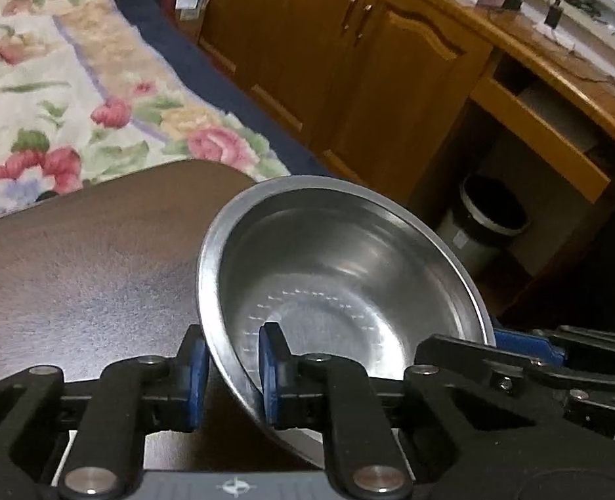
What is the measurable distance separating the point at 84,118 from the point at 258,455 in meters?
0.689

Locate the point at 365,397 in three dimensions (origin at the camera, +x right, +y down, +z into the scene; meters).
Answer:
(0.012, 0.028, 0.091)

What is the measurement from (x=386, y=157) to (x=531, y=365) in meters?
1.246

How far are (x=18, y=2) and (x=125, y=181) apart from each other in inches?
38.26

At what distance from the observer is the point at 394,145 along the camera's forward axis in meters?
1.321

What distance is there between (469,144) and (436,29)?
0.338 m

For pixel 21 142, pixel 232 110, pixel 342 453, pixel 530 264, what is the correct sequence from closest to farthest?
pixel 342 453 < pixel 21 142 < pixel 232 110 < pixel 530 264

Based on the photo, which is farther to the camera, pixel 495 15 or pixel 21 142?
pixel 495 15

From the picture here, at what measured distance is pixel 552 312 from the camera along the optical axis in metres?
0.680

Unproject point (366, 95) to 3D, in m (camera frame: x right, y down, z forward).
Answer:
(0.174, -0.430, 1.323)

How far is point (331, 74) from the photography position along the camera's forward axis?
54.70 inches

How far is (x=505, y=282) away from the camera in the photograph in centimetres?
151.7

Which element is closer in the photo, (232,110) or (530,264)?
(232,110)

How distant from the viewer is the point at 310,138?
1.555 meters

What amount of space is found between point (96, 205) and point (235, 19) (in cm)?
156.6

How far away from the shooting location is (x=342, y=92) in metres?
1.380

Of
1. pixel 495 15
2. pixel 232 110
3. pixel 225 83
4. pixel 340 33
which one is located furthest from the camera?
pixel 340 33

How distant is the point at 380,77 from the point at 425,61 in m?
0.159

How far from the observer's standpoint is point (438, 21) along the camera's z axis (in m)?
1.076

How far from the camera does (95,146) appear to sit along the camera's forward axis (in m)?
0.689

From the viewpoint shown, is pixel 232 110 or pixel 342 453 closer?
pixel 342 453

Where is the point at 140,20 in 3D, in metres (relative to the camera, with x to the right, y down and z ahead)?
(-0.376, -0.534, 0.993)

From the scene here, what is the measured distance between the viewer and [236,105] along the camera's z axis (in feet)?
2.931
